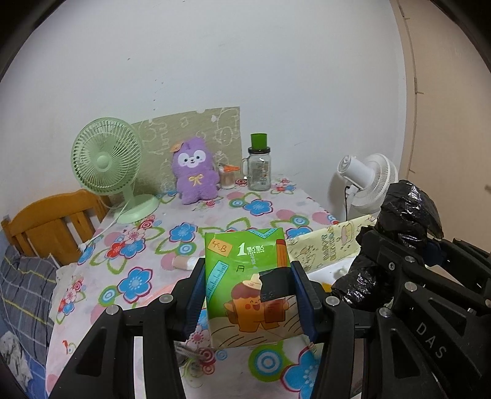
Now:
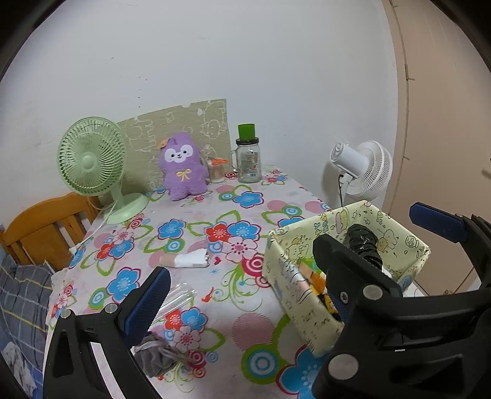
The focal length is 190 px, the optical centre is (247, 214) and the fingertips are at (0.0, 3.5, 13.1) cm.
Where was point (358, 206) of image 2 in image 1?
[362, 220]
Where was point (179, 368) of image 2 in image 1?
[189, 365]
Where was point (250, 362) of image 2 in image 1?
[257, 360]
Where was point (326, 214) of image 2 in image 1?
[333, 227]
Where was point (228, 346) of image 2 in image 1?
[236, 346]
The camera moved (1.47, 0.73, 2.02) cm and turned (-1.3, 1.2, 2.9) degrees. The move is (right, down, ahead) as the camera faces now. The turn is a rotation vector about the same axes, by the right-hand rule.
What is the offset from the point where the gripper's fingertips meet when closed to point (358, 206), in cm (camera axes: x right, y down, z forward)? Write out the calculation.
In image 1: (362, 220)
Lens distortion: too large to triangulate
Depth by eye ≈ 28.3 cm
Right of the camera ≈ 18.8 cm
Down from the camera ≈ -1.4 cm
From the fingertips = (right, down, depth) - fingertips = (18.8, -1.4, 28.3) - (0.0, 3.5, 13.1) = (18.8, -4.9, 15.2) cm
Would the fingertips close on that exact spot? no
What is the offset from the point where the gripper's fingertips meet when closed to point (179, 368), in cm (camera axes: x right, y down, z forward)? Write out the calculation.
In image 1: (189, 365)
Lens distortion: too large to triangulate
Depth by eye ≈ 17.1 cm
Right of the camera ≈ -8.7 cm
Down from the camera ≈ 19.8 cm
From the fingertips = (right, down, depth) - fingertips = (-8.7, 19.8, 17.1) - (0.0, 3.5, 13.1) = (-8.7, 16.3, 4.0) cm
Would the fingertips close on that exact spot? no
